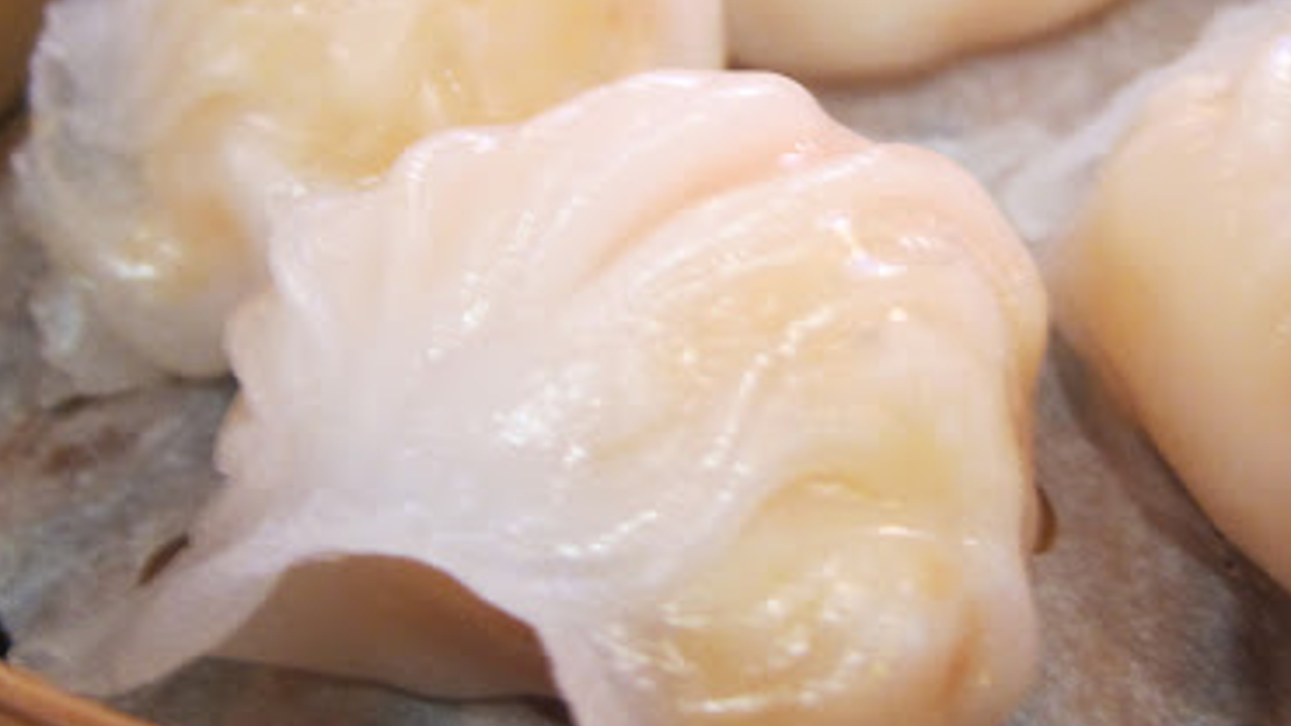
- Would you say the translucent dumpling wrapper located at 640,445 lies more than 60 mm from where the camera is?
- yes
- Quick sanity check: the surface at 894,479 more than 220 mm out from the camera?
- no
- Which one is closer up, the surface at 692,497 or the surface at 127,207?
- the surface at 692,497
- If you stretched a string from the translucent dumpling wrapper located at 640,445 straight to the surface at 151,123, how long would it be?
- 57 mm
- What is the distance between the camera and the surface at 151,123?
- 193 mm
